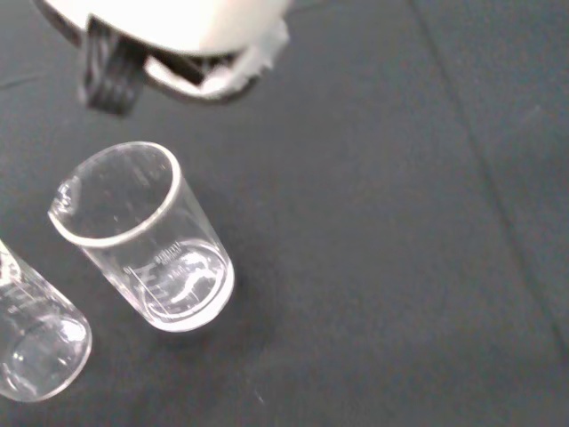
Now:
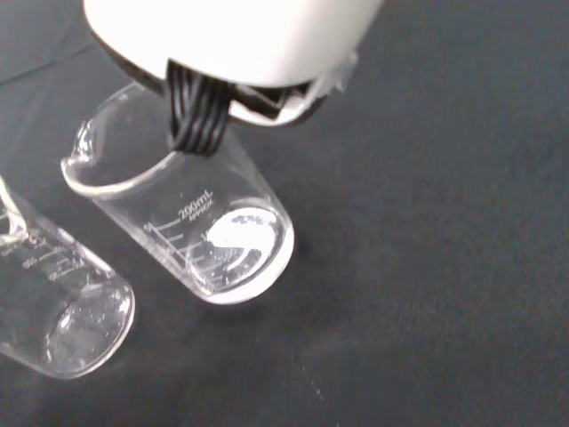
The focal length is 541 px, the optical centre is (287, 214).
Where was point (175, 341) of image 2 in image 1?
[133, 364]
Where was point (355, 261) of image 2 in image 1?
[285, 293]
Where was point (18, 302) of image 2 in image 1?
out of view
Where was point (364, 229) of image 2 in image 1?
[291, 267]
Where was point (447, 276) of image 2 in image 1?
[356, 304]
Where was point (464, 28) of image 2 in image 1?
[364, 105]
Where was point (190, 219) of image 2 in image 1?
[163, 263]
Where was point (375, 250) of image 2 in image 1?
[301, 284]
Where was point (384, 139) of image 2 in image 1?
[305, 193]
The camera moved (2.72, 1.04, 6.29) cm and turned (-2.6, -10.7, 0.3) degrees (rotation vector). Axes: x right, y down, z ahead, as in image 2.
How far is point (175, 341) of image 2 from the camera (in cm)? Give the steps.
Match in image 1: (133, 364)
Lens distortion: small
With the camera's turn undone = (133, 364) rotated by (2.6, 10.7, -0.3) degrees = (240, 334)
Disparity in x = 240 − 175 = 65 px
Pixels from centre = 240 − 287 = -47 px
Depth = (focal length × move right − pixels from centre × move ahead) / disparity = (541 × 2.72 − (-47) × 6.29) / 65 = (1471.52 − (-295.63)) / 65 = 1767.15 / 65 = 27.2 cm
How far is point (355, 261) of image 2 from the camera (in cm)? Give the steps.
Match in image 1: (285, 293)
Lens distortion: small
With the camera's turn undone = (285, 293) rotated by (2.6, 10.7, -0.3) degrees = (387, 269)
Disparity in x = 387 − 355 = 32 px
Pixels from centre = 387 − 287 = 100 px
Depth = (focal length × move right − pixels from centre × move ahead) / disparity = (541 × 2.72 − 100 × 6.29) / 32 = (1471.52 − 629) / 32 = 842.52 / 32 = 26.3 cm
